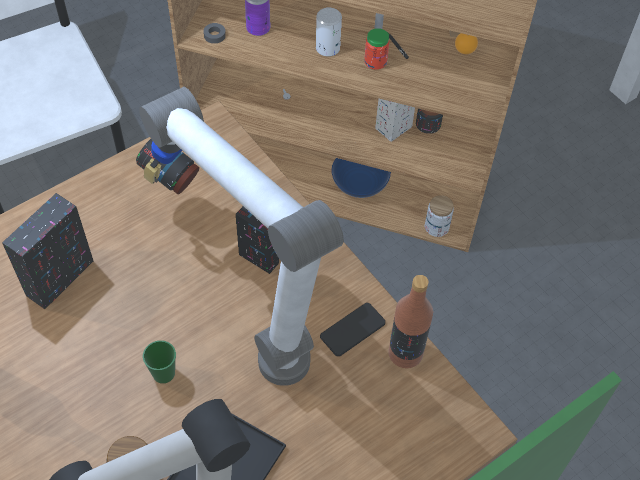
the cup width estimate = 0.2 ft
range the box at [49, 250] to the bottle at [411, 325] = 2.5 ft
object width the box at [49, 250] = 0.6 ft
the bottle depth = 6.5 ft
